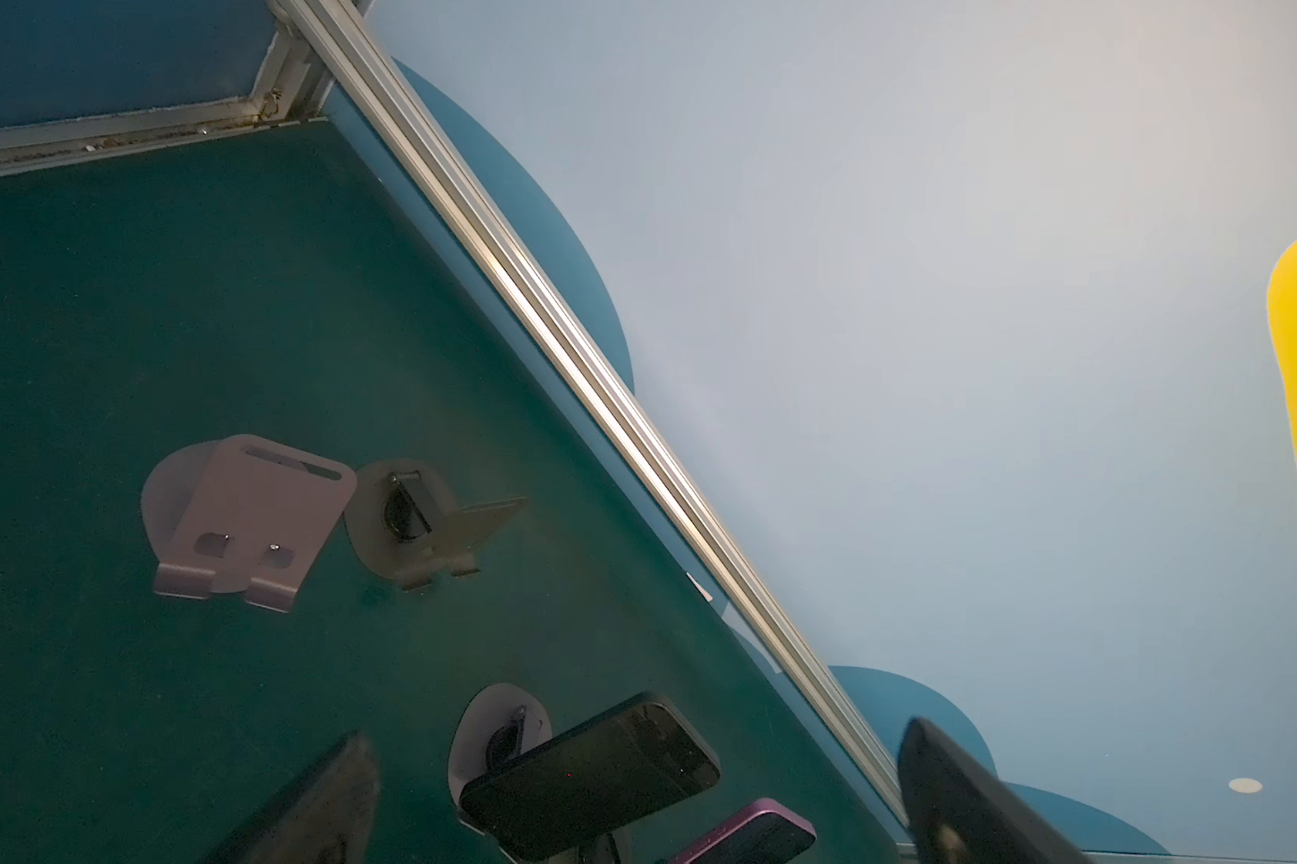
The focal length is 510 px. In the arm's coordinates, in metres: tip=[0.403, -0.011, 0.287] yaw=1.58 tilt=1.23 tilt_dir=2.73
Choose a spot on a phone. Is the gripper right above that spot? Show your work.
Phone: at (632, 759)
Where the gripper would land: (191, 793)
Error right in the image ~ 0.155 m
Error up in the image ~ 0.013 m
Image right, in the arm's axes = (cos(yaw), sin(yaw)) = (cos(1.58), sin(1.58)) = (-0.009, 1.000)
Image up, in the arm's axes = (-sin(yaw), cos(yaw)) = (-1.000, -0.009)
Move = error right * image right + error up * image up = 0.155 * (-0.009, 1.000) + 0.013 * (-1.000, -0.009) = (-0.014, 0.155) m
Target = tip + move = (0.403, -0.011) + (-0.014, 0.155) = (0.389, 0.144) m
Length of the move = sqrt((-0.014)**2 + 0.155**2) = 0.156 m
Lined up (within 0.02 m)? 0.156 >= 0.02, so no
